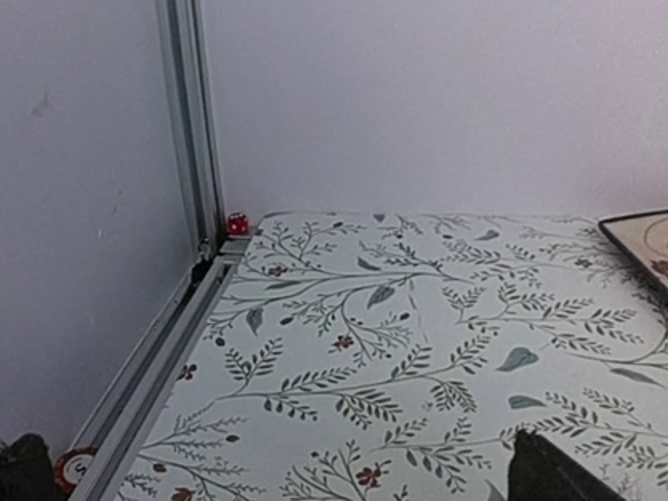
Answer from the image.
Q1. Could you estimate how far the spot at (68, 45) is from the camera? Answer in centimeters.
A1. 31.2

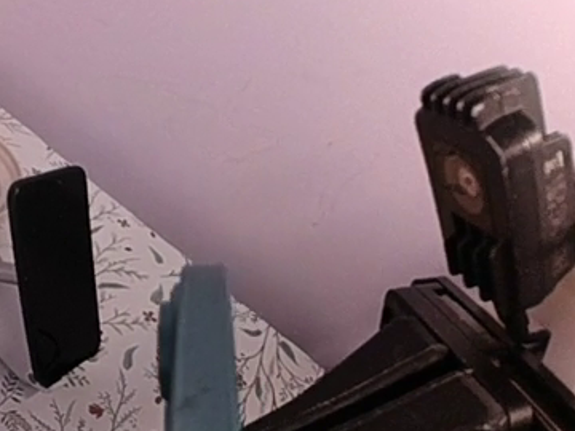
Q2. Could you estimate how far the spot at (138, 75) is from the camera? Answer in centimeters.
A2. 60.9

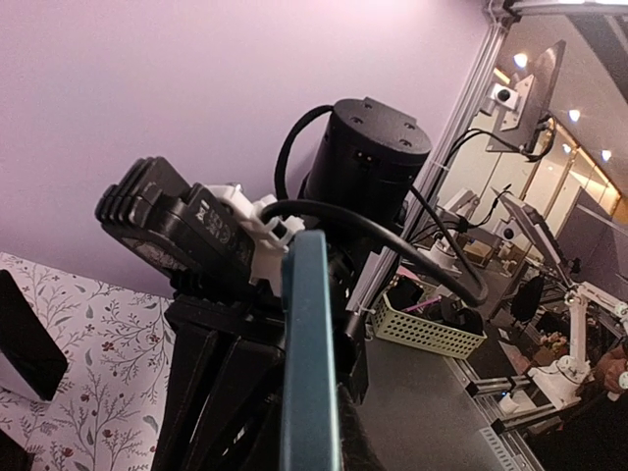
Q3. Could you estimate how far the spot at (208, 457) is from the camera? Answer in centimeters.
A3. 10.4

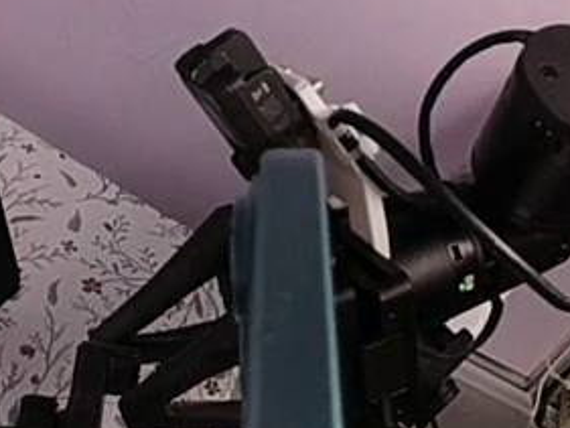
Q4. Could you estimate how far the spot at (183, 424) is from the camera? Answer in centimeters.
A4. 23.2

